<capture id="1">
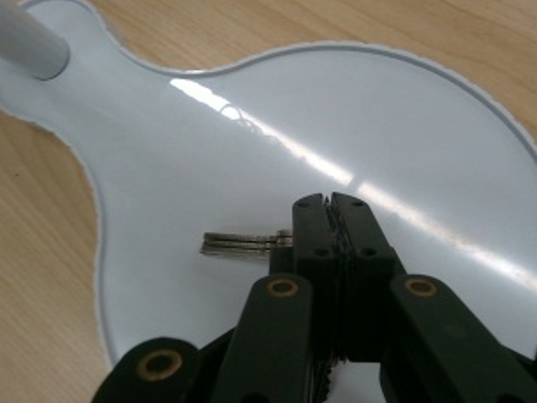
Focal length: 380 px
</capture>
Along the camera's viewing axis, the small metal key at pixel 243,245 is 13.9 cm out.
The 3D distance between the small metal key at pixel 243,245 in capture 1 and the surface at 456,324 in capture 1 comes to 8.9 cm.
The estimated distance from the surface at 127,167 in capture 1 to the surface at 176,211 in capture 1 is 2.7 cm.
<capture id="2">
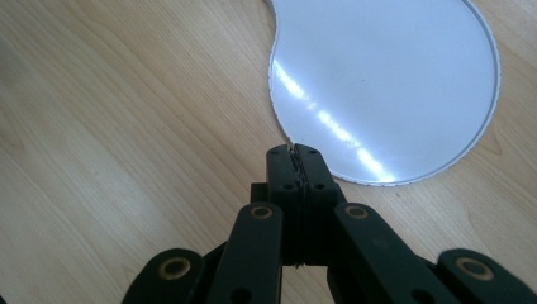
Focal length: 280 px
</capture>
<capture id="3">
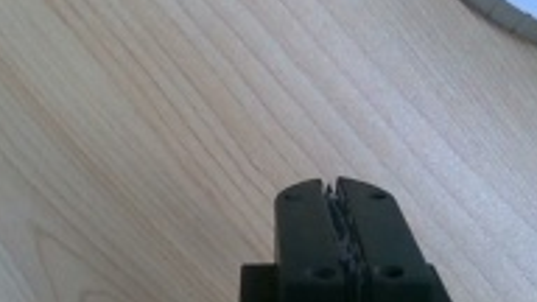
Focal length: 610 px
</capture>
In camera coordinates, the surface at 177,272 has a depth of 21.4 cm.
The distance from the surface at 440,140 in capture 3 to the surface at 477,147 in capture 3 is 1.3 cm.
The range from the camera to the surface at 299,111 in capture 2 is 21.0 cm.
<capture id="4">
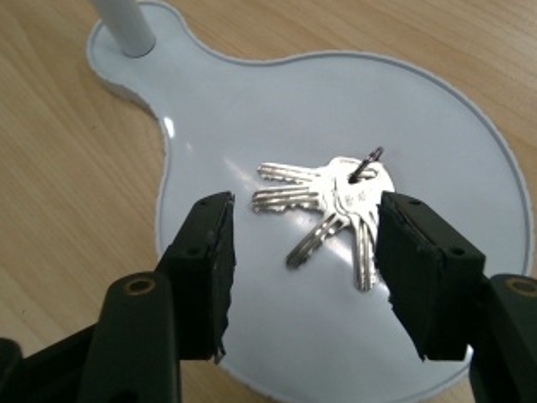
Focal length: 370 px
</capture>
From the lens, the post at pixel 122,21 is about 18.6 cm away.
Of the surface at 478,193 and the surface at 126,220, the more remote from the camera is the surface at 126,220.
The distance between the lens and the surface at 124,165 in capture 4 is 20.1 cm.
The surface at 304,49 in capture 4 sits 21.2 cm from the camera.
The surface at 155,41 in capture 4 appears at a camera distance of 20.8 cm.
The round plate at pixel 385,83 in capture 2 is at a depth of 20.7 cm.
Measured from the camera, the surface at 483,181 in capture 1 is 12.6 cm away.
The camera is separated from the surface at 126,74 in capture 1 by 16.0 cm.
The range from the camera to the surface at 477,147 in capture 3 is 21.2 cm.
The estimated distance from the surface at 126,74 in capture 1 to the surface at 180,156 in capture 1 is 4.2 cm.
